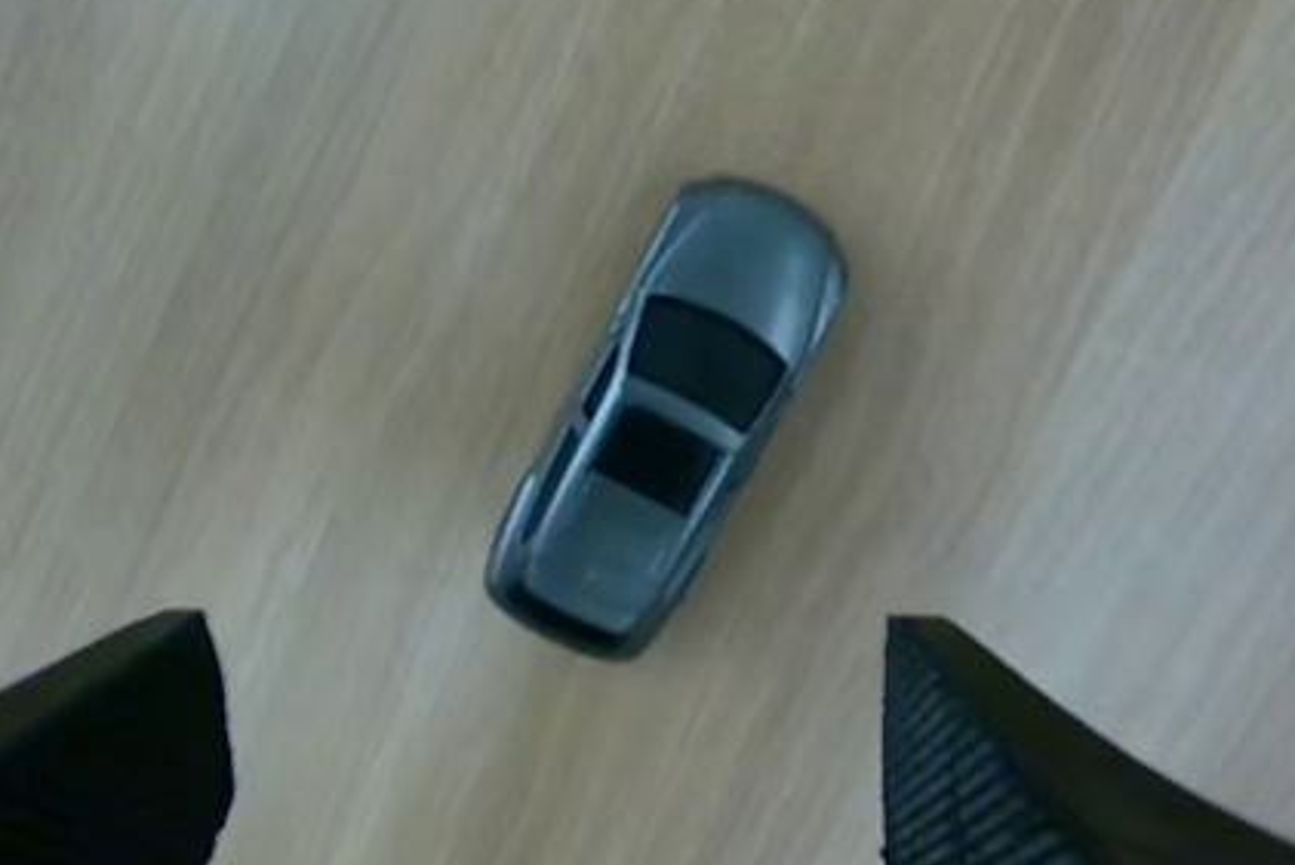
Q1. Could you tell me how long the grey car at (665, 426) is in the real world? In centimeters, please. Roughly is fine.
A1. 7 cm

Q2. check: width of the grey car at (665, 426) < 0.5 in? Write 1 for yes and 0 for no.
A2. 0

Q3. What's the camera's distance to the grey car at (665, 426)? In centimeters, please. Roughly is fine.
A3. 16 cm

